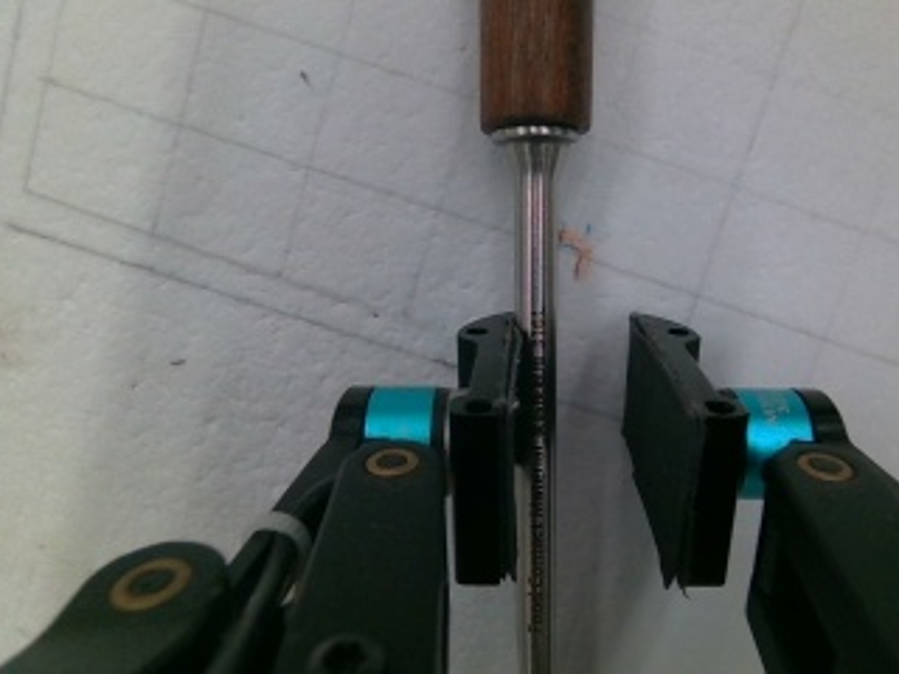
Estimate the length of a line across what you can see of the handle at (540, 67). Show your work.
True span ~ 1.6 cm
Edge pixels: (481, 67), (591, 67)
Span in the image = 591 - 481 = 110 px
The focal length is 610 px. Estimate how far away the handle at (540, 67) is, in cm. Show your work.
Distance = focal length * true span / span in the image = 610 * 1.6 / 110 = 8.9 cm
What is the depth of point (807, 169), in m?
0.103
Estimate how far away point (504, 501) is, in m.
0.071
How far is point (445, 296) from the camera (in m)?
0.108
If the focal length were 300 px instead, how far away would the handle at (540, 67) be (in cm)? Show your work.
Distance = focal length * true span / span in the image = 300 * 1.6 / 110 = 4.4 cm
